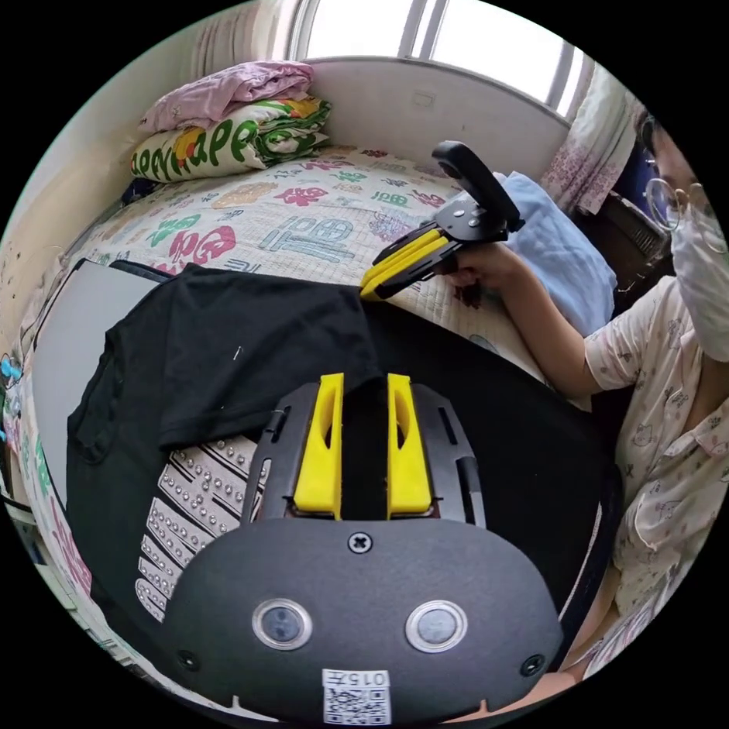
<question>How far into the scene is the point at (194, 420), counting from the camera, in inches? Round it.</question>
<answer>It's roughly 8 in from the lens.</answer>
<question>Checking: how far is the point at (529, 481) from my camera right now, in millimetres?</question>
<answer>Around 225 mm.</answer>
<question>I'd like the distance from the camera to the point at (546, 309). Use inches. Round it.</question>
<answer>Close to 12 in.</answer>
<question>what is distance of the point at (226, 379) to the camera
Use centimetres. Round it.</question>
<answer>I'd estimate 24 cm.</answer>
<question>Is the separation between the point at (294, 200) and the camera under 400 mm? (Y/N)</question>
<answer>N</answer>
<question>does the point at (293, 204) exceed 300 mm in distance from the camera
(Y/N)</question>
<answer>Y</answer>
